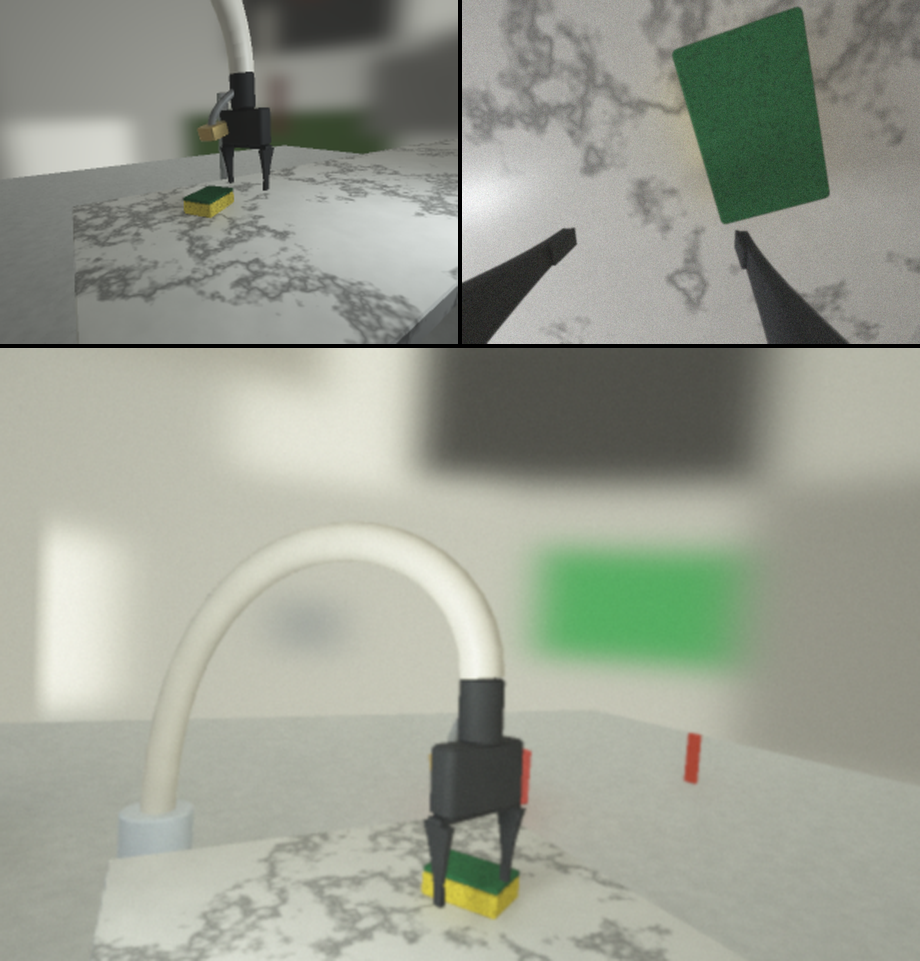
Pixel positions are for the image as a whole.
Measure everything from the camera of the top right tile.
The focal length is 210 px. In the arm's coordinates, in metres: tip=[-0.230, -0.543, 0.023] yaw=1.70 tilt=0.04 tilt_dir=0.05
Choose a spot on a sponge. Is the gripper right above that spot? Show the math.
Sponge: pixel (755, 116)
Spot straight below the gripper: (665, 204)
Gap right in the picture: about 0.049 m
Gap up in the picture: about 0.060 m
Picture right, in the arm's axes = (cos(yaw), sin(yaw)) = (cos(1.70), sin(1.70)) = (-0.129, 0.992)
Picture up, in the arm's axes = (-sin(yaw), cos(yaw)) = (-0.992, -0.129)
Move = gap right * picture right + gap up * picture up = 0.049 * (-0.129, 0.992) + 0.060 * (-0.992, -0.129) = (-0.066, 0.041) m
New position = tip + move = (-0.230, -0.543) + (-0.066, 0.041) = (-0.296, -0.502) m
Length of the move = sqrt((-0.066)^2 + 0.041^2) = 0.078 m
Lined up (within 0.02 m)? 0.078 >= 0.02, so no
